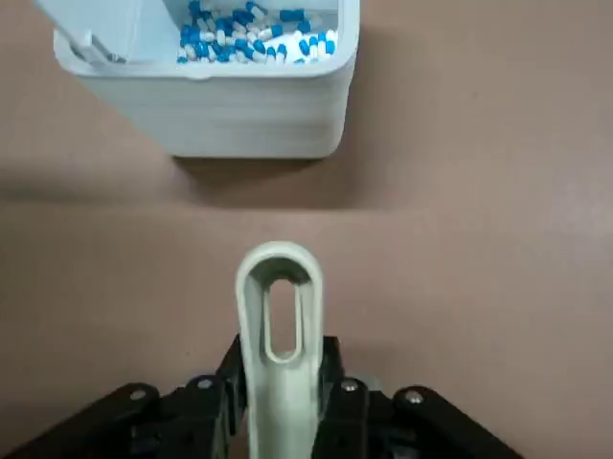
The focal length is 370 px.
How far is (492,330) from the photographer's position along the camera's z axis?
261mm

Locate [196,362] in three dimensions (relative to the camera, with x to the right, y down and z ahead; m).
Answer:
(-0.080, 0.093, 0.267)

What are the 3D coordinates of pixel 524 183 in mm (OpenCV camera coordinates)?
(163, -39, 279)

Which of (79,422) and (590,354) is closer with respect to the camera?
(79,422)

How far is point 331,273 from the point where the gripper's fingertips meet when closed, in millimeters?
123

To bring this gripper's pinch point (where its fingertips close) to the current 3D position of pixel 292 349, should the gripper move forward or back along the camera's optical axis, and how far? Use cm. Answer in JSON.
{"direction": "forward", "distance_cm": 10.9}

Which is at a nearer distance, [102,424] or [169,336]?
[102,424]

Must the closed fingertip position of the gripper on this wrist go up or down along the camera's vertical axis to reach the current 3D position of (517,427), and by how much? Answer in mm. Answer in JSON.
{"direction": "down", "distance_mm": 80}

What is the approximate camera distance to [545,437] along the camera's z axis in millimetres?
247

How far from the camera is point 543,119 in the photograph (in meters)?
0.29

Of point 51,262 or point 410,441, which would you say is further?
point 51,262

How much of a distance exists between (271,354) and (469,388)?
18.3cm

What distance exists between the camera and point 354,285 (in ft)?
0.89

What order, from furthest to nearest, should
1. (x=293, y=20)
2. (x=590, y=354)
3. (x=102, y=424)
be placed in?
(x=293, y=20)
(x=590, y=354)
(x=102, y=424)

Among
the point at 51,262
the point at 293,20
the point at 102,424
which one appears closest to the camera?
the point at 102,424

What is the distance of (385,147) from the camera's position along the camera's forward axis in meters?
0.29

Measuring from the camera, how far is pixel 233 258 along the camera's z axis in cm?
28.0

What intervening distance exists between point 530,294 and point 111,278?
31.0 cm

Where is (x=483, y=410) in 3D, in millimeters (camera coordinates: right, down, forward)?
(120, 121, 252)

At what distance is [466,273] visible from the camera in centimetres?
26.9

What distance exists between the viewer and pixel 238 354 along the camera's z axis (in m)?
0.13

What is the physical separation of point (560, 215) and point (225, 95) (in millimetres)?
251

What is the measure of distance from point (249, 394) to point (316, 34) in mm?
281

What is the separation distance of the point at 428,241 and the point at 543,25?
0.677 feet

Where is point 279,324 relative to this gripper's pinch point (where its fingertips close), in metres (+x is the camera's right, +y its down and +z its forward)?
(-0.013, 0.014, 0.113)

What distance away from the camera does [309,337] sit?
13.4 centimetres

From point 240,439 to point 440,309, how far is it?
0.17 metres
